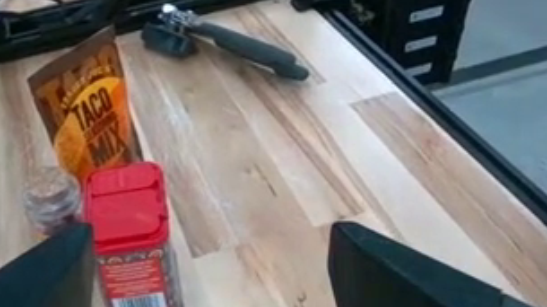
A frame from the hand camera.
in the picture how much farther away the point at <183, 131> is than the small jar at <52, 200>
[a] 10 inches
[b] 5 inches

[b] 5 inches

